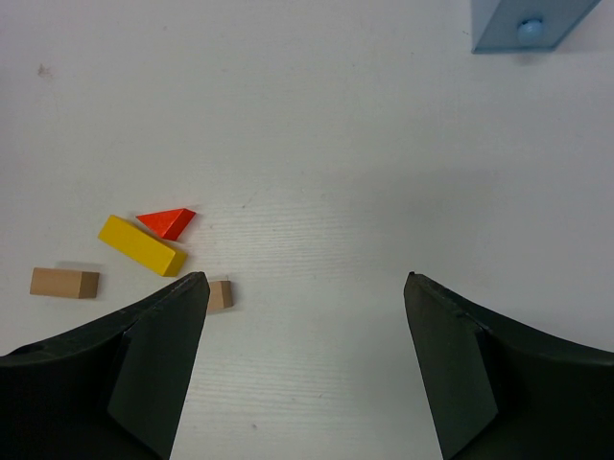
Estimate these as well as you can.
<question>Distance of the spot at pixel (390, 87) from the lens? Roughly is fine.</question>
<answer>about 352 mm</answer>
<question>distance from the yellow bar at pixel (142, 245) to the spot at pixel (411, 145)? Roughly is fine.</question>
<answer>about 257 mm</answer>
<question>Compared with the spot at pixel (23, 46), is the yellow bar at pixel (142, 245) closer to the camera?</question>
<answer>yes</answer>
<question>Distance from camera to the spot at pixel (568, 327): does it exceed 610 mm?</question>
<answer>no</answer>
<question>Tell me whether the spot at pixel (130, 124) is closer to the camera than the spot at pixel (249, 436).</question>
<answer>no</answer>
